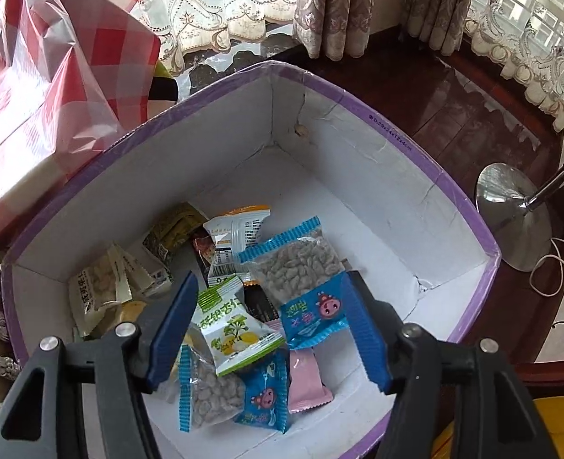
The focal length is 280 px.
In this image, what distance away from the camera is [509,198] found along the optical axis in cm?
77.4

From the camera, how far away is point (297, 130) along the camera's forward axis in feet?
0.875

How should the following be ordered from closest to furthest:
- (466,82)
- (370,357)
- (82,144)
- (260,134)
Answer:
(370,357) < (82,144) < (260,134) < (466,82)

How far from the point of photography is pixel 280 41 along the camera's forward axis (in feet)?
3.122

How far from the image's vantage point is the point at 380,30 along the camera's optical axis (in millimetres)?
1032

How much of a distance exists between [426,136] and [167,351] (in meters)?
1.201

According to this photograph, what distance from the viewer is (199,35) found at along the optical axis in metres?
0.785

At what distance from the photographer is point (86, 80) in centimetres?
17.1

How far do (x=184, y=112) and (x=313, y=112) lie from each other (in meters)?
0.110

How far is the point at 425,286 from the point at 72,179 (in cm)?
31.9

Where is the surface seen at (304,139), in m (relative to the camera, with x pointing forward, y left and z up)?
(0.270, -0.023, 0.089)

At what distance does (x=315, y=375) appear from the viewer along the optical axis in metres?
0.206

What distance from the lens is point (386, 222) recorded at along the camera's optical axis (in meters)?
0.250

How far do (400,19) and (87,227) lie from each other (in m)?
1.543

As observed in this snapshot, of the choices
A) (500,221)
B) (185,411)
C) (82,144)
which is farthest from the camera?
(500,221)

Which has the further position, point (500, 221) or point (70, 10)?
point (500, 221)

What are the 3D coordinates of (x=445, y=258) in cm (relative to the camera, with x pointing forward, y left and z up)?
(20.3, -13.4, -2.7)

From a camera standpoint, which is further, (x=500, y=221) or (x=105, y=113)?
(x=500, y=221)

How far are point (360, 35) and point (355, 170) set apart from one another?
918 millimetres

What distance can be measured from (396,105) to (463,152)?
1.176ft

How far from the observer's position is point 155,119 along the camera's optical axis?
18.4 centimetres

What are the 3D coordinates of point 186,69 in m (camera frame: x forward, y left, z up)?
(0.901, 0.364, 0.603)

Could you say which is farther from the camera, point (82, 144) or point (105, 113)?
point (105, 113)
